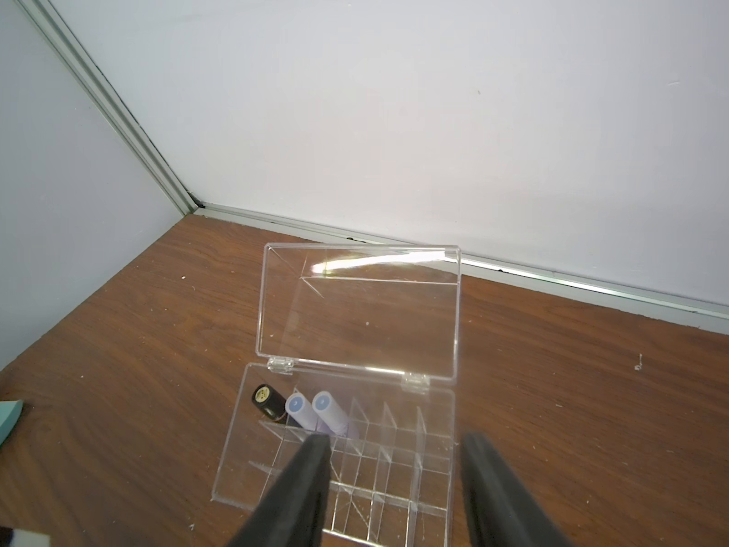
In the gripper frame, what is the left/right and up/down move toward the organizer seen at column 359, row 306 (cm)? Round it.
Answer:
left by 3 cm and down by 14 cm
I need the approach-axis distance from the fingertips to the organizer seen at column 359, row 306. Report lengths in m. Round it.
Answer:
0.30 m
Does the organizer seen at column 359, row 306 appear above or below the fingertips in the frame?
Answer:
above
